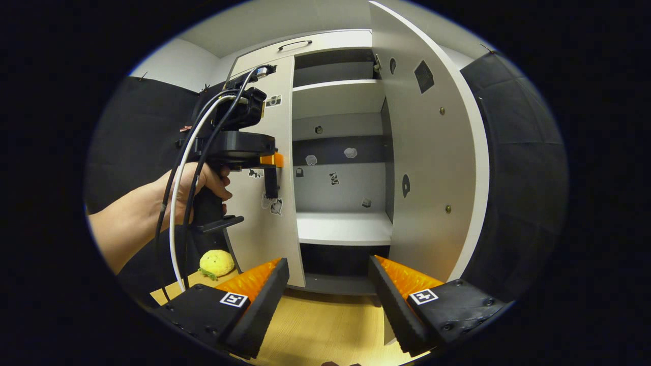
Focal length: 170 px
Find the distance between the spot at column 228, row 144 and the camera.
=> 5.3 in.
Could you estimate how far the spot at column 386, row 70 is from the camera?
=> 9.7 in.
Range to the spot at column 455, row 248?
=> 3.6 in.
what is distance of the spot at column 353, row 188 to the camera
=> 24.5 in.
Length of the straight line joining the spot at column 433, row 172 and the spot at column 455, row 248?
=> 3.7 in.
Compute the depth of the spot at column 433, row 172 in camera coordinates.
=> 5.8 in.
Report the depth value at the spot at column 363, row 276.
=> 17.7 in.
